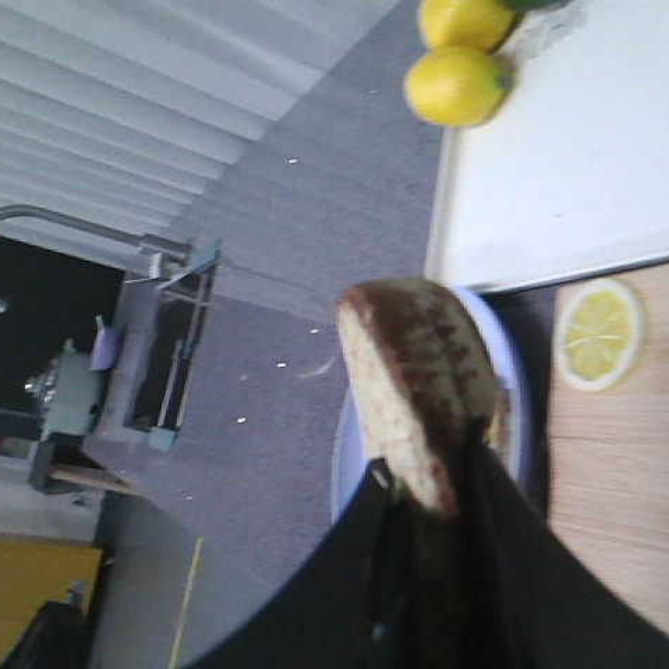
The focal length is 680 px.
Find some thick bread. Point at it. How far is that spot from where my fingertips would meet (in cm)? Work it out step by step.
Where the fingertips would meet: pixel (439, 506), depth ≈ 11.7 cm
Thick bread: pixel (421, 377), depth ≈ 10.5 cm
Ahead = object depth − fingertip depth = 10.5 − 11.7 = -1.2 cm
Right of the fingertips ≈ -0.3 cm
Down from the fingertips ≈ -2.3 cm
Distance = √(ahead² + right² + down²) = √((-1.2)² + (-0.3)² + (-2.3)²) = 2.6 cm
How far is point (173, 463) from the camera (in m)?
1.104
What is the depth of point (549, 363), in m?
0.402
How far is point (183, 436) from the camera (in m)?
1.093
